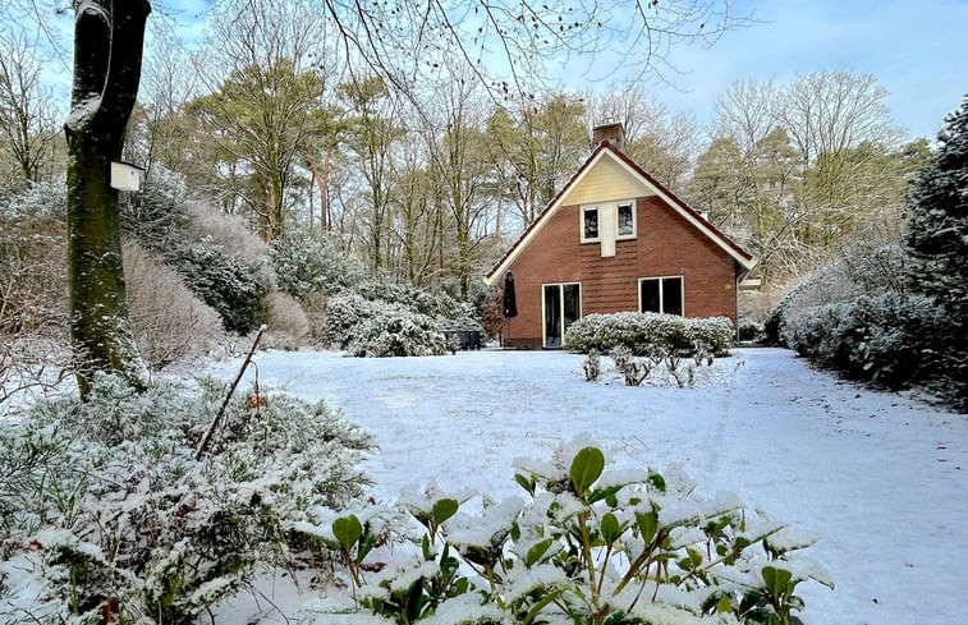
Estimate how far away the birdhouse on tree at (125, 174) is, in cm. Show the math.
Endpoints: (110, 176), (143, 176)
True size: about 26.9 cm
Apparent size = 143 - 110 = 33 px
Focal length: about 490 px
Distance from the camera = focal length * true size / apparent size = 490 * 26.9 / 33 = 399.4 cm
